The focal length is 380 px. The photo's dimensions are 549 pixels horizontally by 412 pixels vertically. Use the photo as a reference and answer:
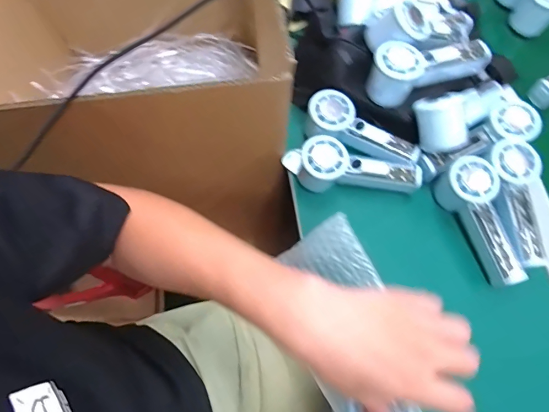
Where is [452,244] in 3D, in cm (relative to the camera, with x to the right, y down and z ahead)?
(29.4, 6.4, 62.7)

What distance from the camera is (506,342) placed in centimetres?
56.0

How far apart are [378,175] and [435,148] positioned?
0.264 feet

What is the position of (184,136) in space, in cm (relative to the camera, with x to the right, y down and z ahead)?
(-11.2, -8.6, 47.3)

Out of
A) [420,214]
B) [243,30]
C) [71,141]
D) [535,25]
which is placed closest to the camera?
[71,141]

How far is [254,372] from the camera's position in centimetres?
48.2

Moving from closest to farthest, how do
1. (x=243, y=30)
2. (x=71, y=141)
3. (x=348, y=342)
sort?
(x=348, y=342)
(x=71, y=141)
(x=243, y=30)

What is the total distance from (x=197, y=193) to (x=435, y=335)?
0.371 m

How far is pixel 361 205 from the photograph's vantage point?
0.525 meters

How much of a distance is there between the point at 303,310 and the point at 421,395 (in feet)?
0.333

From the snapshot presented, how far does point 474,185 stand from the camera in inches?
17.90

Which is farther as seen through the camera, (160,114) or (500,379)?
(500,379)

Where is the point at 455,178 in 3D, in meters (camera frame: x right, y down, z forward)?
(0.219, -0.034, 0.461)

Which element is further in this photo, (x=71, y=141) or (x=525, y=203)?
(x=525, y=203)

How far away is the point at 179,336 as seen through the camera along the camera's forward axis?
1.637 feet

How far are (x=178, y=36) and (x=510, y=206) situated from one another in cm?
66.1

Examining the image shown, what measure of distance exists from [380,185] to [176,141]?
0.878ft

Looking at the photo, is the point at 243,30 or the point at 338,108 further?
the point at 243,30

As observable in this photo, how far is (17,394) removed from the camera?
20.1cm

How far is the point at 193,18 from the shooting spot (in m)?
0.740

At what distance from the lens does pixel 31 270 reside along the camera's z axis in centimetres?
23.0

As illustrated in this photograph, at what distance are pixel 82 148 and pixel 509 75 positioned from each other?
0.598 meters

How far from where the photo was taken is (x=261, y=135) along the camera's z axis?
497mm
